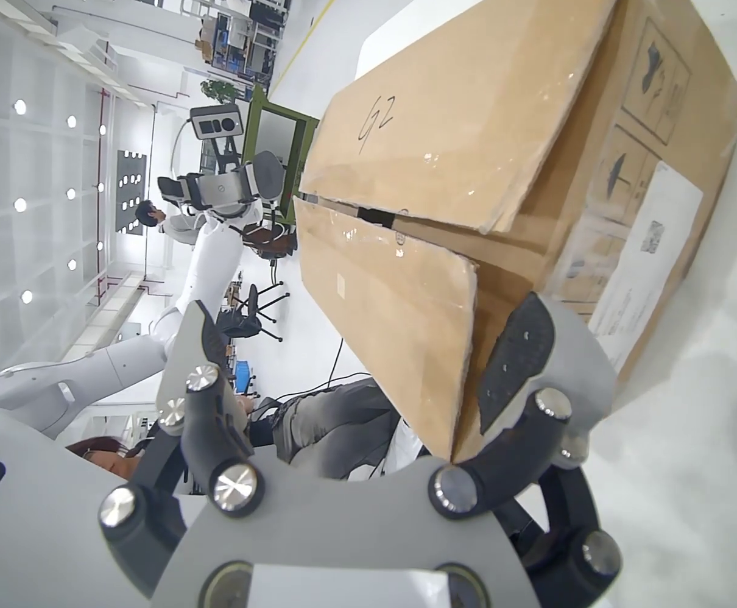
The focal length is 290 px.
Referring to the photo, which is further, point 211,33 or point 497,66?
point 211,33

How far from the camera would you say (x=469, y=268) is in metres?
0.12

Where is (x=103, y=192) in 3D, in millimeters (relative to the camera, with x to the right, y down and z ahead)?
(-5105, -2127, 5039)

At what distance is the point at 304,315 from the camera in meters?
2.88

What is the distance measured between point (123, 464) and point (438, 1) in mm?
1418

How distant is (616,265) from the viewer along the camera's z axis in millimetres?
137

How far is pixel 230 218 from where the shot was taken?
0.44m

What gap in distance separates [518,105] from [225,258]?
510 mm

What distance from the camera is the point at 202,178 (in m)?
0.37

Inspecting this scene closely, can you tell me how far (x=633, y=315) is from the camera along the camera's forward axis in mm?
170

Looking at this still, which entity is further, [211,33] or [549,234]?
[211,33]

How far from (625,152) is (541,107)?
0.136 ft

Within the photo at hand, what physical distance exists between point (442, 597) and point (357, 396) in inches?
37.38

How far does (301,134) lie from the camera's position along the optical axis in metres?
1.66

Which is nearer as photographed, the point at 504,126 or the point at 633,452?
the point at 504,126

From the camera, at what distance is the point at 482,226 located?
0.349 ft

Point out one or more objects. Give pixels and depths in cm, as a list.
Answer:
- white label (643, 252): 14.4 cm

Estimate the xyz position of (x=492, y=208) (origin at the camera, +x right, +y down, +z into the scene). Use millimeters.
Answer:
(44, -35, 104)
